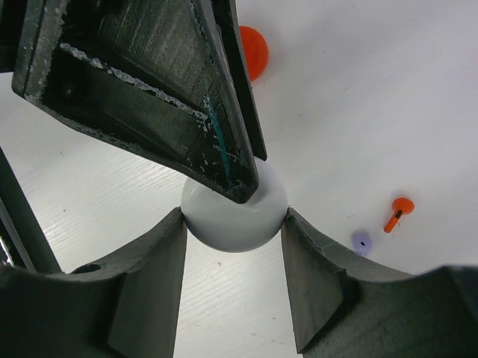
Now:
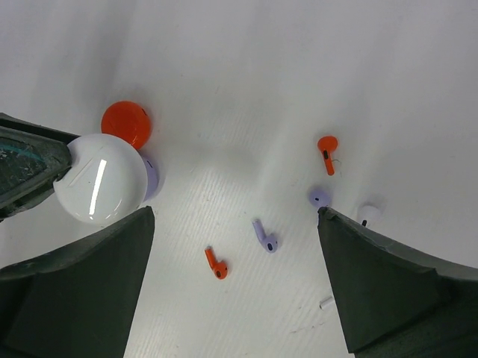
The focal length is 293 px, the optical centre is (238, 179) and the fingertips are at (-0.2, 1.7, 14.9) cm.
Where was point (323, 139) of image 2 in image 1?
[404, 199]
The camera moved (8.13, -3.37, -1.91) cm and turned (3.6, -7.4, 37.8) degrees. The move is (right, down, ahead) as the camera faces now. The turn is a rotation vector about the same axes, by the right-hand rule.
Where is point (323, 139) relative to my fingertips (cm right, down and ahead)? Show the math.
Same point in image 1: (404, 199)
Lens distortion: small
Corrected for the turn = (404, 199) rotated by (-3.6, 7.4, -37.8) degrees = (435, 91)
Parallax in x = 435 - 323 = 112 px
Pixels from centre = 435 - 238 = 197 px
Depth = (focal length × move right - pixels from centre × move ahead) / parallax = (293 × 8.13 - 197 × (-1.91)) / 112 = (2382.09 - (-376.27)) / 112 = 2758.36 / 112 = 24.6 cm
Right of the camera ≈ 7.2 cm
Down from the camera ≈ -3.5 cm
Offset = (right, down, depth) - fingertips = (7.2, -3.5, 24.6) - (-0.2, 1.7, 14.9) = (7.4, -5.2, 9.7) cm
Between the fingers? no
